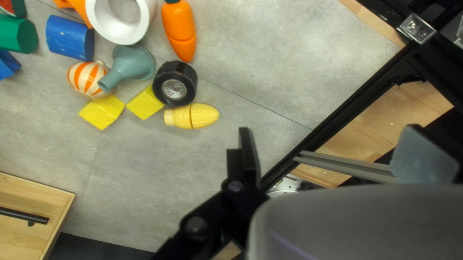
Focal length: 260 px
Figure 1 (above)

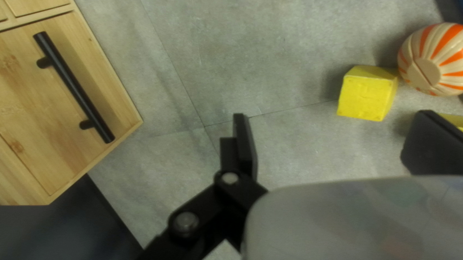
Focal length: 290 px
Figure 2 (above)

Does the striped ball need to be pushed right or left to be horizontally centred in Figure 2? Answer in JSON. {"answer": "left"}
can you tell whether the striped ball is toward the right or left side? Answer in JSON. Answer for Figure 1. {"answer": "left"}
